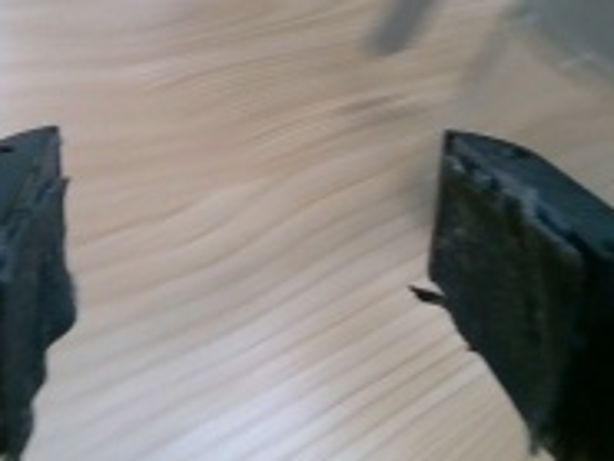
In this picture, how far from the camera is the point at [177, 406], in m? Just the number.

0.152

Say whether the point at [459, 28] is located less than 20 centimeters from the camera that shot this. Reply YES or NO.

NO

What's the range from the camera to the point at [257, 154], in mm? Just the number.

224

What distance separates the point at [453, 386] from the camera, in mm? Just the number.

187

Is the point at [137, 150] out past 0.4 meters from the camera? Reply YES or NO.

NO

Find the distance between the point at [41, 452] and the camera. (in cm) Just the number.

13.3

